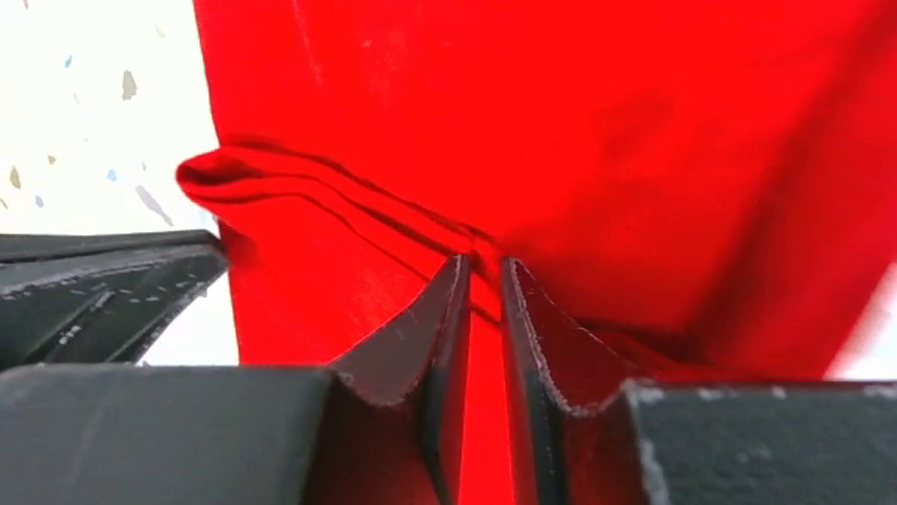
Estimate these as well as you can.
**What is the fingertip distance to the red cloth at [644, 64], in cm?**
6.3

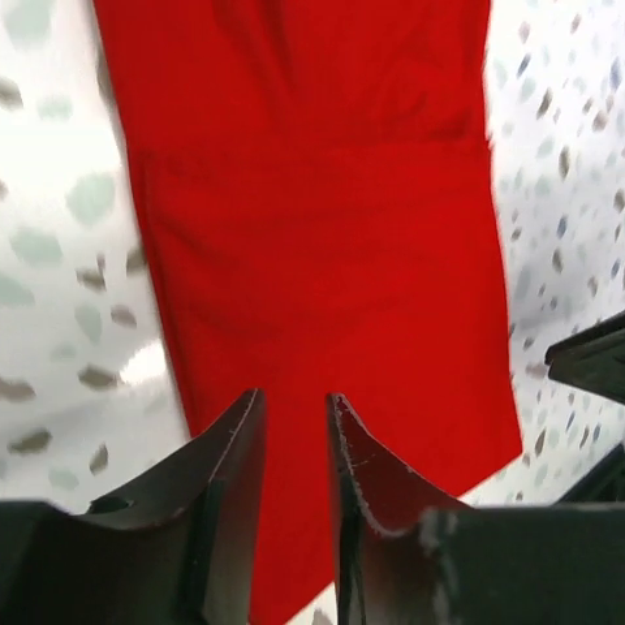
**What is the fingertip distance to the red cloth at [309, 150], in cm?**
12.4

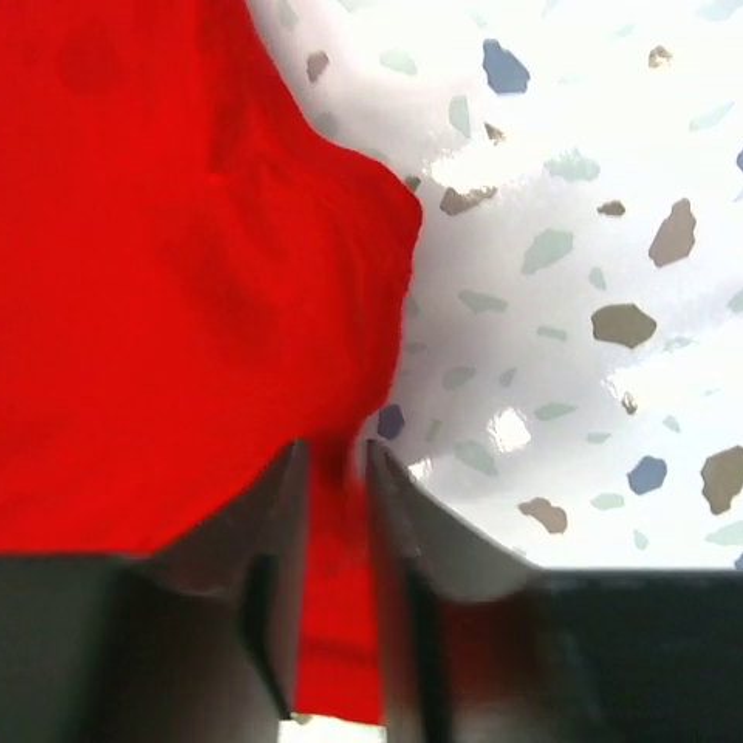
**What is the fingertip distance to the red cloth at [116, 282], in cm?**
16.8

